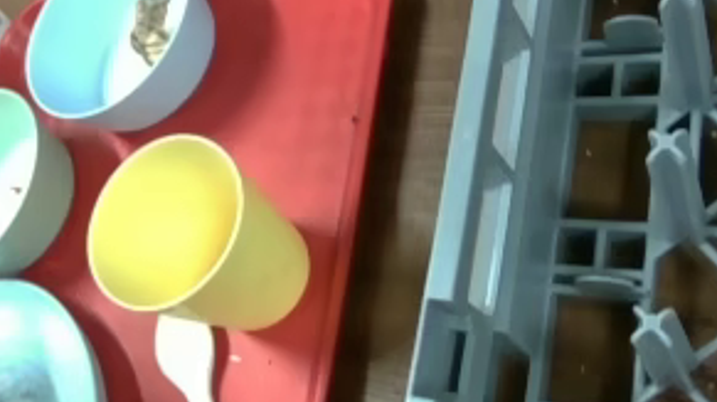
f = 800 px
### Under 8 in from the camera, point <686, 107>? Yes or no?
no

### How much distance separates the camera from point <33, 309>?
about 16.5 in

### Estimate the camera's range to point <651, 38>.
about 13.0 in

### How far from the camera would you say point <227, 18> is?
about 18.2 in

